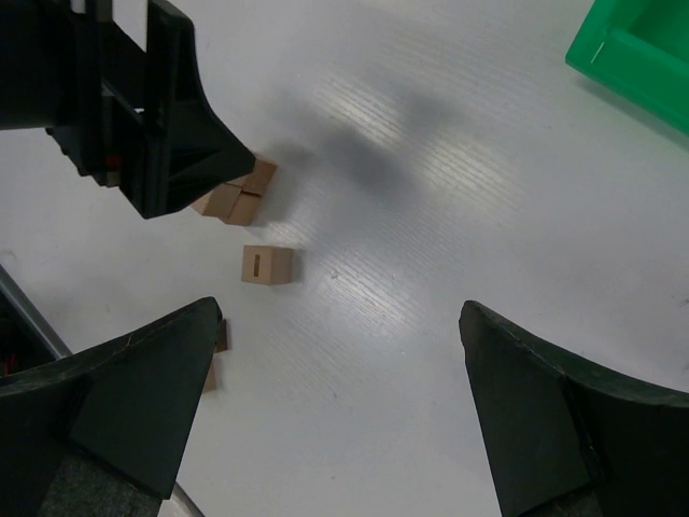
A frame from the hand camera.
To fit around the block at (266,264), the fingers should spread 1.6 inches.
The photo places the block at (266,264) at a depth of 13.4 inches.
